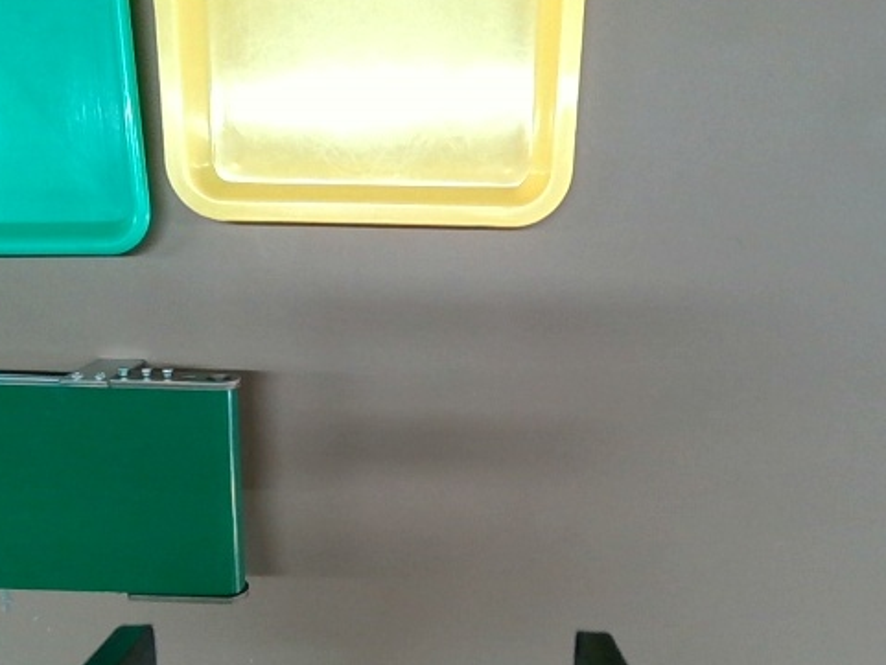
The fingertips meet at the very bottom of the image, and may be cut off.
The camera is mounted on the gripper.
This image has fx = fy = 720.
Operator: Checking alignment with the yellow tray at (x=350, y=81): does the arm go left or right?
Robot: left
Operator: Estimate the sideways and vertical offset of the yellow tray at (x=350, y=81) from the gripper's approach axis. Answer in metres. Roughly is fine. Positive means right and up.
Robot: -0.03, 0.23
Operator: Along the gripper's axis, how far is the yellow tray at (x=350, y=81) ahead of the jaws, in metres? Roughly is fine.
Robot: 0.34
